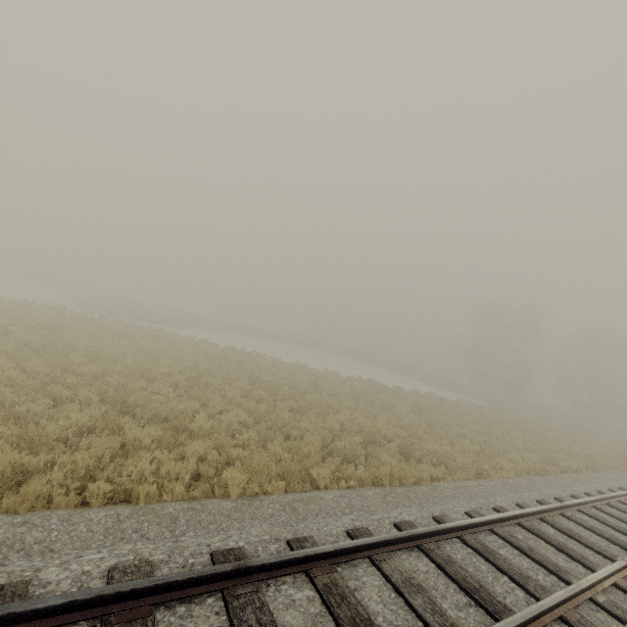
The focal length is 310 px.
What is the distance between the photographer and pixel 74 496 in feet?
16.2

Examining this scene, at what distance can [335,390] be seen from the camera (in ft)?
58.3

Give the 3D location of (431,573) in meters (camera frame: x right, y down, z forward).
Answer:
(1.72, 3.78, 4.55)

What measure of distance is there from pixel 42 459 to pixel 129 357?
1006 cm

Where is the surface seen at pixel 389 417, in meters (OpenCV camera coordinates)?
(3.48, 4.79, 14.38)

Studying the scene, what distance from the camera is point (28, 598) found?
9.46ft

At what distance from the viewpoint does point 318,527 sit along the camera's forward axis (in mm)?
4973

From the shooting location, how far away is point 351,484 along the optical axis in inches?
283

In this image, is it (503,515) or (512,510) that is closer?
(503,515)

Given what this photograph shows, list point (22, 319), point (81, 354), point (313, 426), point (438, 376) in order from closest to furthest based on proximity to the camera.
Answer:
point (313, 426) < point (81, 354) < point (22, 319) < point (438, 376)

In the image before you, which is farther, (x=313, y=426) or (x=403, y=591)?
(x=313, y=426)

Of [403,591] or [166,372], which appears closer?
[403,591]

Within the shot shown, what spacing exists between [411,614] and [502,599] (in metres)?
1.65

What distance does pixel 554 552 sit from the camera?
19.8 ft

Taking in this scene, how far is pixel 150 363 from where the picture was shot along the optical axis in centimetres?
1346

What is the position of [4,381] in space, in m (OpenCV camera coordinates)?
(-8.06, 1.78, 8.18)

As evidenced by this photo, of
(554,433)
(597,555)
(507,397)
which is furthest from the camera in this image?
(507,397)

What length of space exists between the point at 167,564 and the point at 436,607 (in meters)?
3.30

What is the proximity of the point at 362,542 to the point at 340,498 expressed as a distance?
1.85 m

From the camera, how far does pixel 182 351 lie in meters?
18.8

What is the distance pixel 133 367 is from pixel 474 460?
44.3 ft

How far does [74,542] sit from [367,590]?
3633mm
